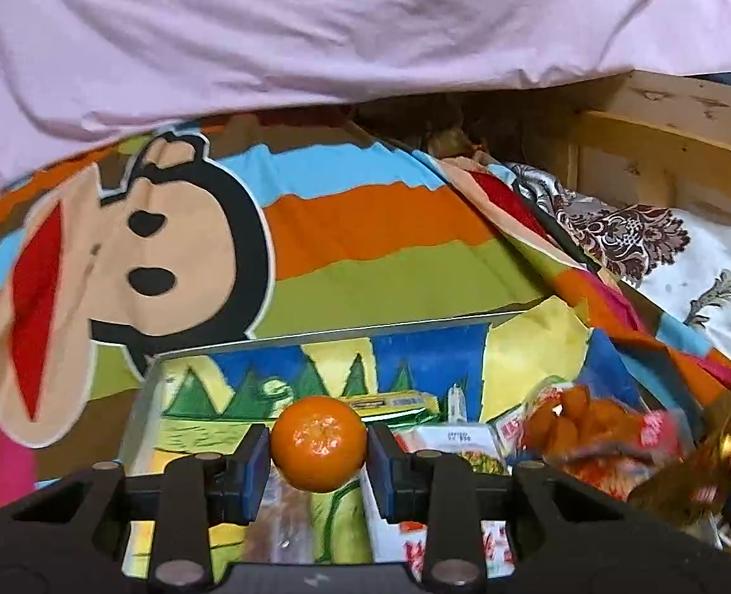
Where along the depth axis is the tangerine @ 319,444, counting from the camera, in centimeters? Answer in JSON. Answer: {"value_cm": 14}
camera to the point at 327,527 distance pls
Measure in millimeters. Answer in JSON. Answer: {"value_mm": 260}
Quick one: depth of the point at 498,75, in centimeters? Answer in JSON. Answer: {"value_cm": 54}
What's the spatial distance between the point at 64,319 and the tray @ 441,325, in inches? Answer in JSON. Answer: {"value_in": 13}
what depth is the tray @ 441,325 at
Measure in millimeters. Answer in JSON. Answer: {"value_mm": 370}
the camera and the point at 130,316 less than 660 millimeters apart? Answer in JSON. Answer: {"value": true}
